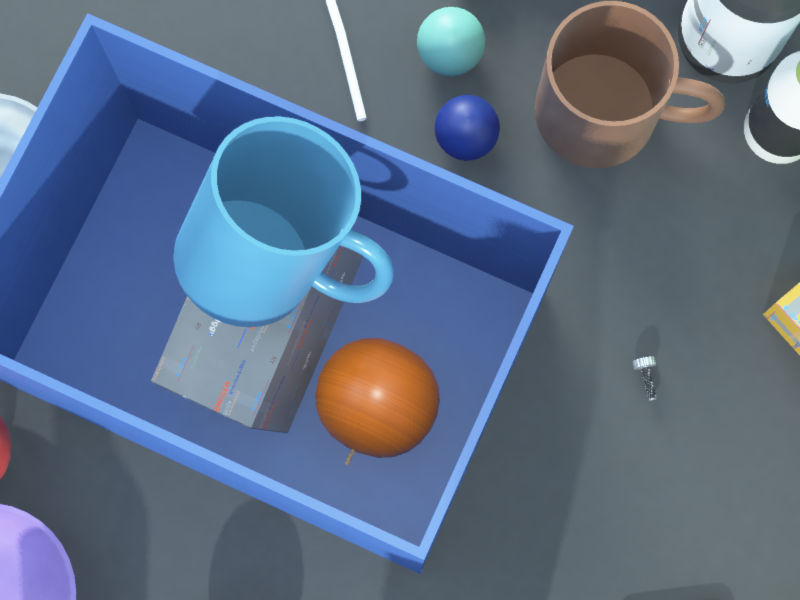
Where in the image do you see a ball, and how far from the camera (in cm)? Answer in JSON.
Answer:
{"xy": [467, 127], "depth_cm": 103.6}

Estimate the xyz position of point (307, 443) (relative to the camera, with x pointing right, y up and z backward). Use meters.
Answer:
(-0.059, -0.092, -1.032)

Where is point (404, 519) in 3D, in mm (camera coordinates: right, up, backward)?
(3, -139, -1022)

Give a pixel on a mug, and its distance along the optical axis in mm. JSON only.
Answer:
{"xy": [281, 209], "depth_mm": 954}

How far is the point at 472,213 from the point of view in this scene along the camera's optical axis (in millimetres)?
936

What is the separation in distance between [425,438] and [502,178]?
0.181 meters

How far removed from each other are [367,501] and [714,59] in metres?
0.365

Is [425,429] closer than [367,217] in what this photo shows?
Yes

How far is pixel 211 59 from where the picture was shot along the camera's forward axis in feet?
3.574

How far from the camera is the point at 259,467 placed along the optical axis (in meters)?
1.029

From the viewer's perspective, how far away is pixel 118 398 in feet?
3.405

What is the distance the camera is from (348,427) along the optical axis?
970 millimetres

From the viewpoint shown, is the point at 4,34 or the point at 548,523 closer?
the point at 548,523

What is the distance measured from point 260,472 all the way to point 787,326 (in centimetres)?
34.8

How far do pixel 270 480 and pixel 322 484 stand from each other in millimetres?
169

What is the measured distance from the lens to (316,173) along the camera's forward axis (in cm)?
90.4

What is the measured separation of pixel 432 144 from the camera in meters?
1.077

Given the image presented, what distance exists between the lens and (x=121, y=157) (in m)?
1.072

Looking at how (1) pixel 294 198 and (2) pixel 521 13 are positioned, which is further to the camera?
(2) pixel 521 13
